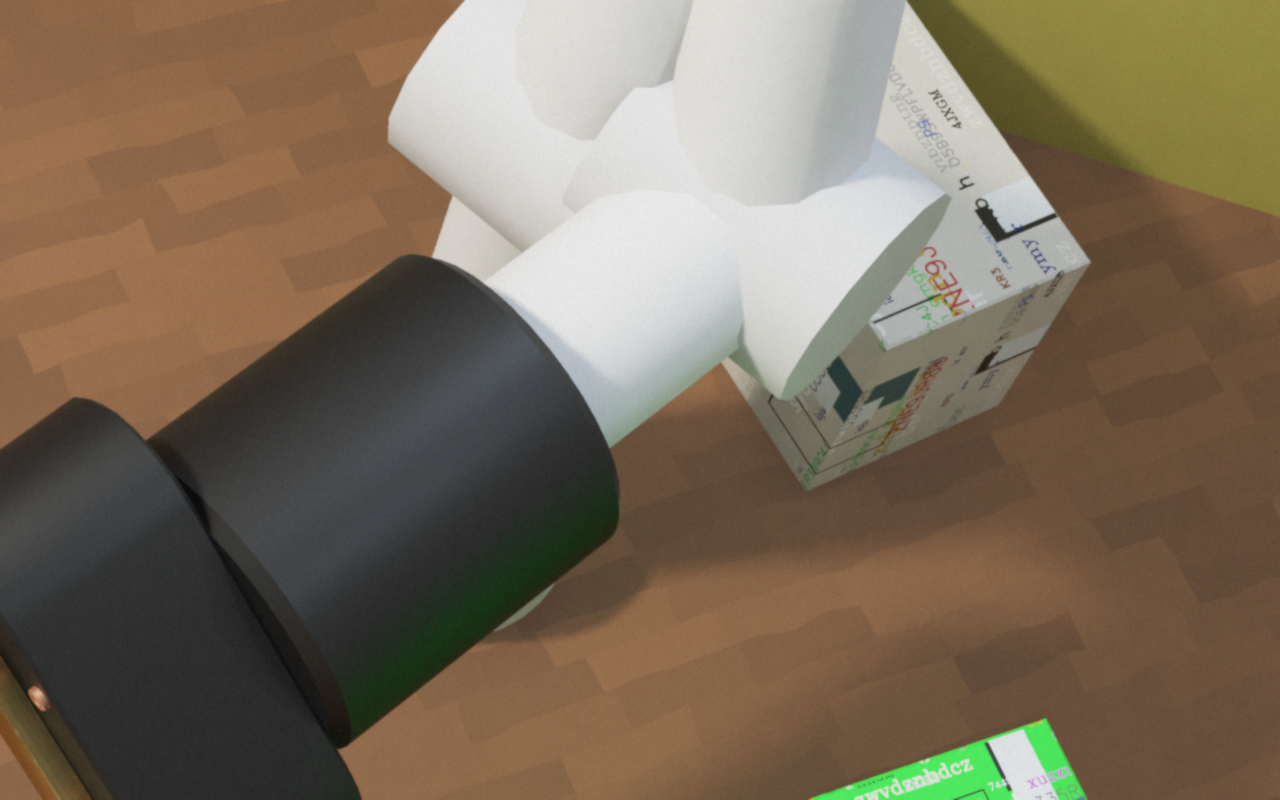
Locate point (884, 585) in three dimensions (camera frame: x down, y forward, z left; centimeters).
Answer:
(5.1, 92.5, -6.7)

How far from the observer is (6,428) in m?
0.887

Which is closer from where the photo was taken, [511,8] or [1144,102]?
[511,8]

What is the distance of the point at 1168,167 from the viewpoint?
3.324 feet

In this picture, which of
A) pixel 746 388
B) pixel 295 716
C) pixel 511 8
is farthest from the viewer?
pixel 746 388

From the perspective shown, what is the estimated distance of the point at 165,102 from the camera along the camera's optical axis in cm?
95.0

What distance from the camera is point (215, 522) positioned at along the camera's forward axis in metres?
0.642

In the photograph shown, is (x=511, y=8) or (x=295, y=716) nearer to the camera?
(x=295, y=716)

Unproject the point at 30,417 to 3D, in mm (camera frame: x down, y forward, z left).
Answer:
(5, 890, 162)

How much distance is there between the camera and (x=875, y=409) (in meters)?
0.905

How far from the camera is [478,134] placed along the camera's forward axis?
724 millimetres

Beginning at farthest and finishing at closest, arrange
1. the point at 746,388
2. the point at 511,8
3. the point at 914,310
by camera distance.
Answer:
the point at 746,388, the point at 914,310, the point at 511,8

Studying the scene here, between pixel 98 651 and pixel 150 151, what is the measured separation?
13.01 inches

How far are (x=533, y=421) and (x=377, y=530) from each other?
0.039m

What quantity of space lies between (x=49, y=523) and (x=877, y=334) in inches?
11.77

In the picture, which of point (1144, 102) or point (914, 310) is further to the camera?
point (1144, 102)

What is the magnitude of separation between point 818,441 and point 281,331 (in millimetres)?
150

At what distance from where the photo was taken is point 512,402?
661 millimetres

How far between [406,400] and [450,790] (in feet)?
0.758

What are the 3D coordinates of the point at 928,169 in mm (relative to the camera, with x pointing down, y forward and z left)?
(-62, 900, -77)

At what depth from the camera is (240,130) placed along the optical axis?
3.120 feet

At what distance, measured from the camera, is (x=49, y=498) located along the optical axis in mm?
631

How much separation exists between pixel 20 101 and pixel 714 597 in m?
0.239
